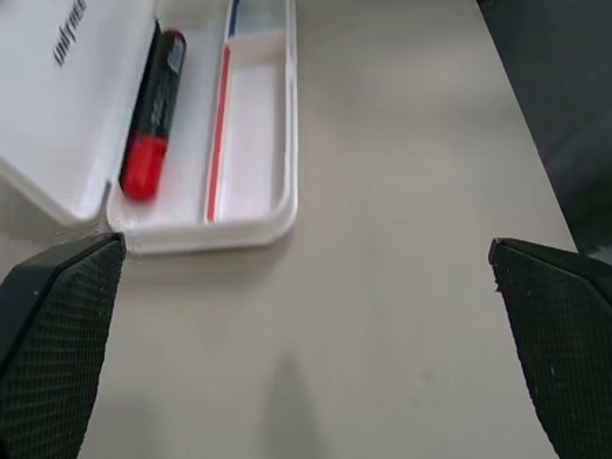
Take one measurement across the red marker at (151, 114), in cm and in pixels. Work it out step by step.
Real size ≈ 1.7 cm
Edges: (136, 112), (172, 119)
Apparent size = sqrt((172 - 136)^2 + (119 - 112)^2) = 37 px
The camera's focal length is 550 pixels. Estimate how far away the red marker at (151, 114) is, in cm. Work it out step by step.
Depth = focal length * real size / apparent size = 550 * 1.7 / 37 = 25.3 cm
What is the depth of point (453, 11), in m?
0.299
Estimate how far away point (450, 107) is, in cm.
25.5
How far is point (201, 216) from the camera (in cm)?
23.9
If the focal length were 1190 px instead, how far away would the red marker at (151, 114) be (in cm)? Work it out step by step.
Depth = focal length * real size / apparent size = 1190 * 1.7 / 37 = 54.7 cm
